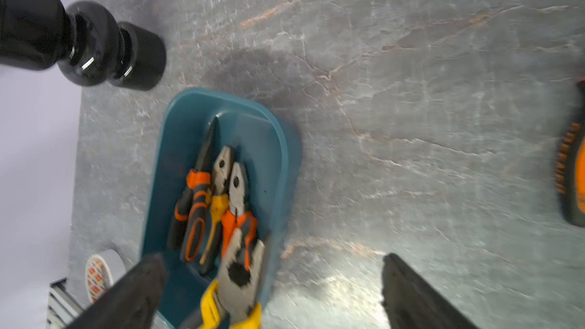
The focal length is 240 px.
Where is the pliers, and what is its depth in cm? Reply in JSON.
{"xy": [222, 166], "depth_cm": 29.8}
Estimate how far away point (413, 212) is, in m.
0.212
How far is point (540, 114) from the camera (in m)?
0.175
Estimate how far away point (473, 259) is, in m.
0.191
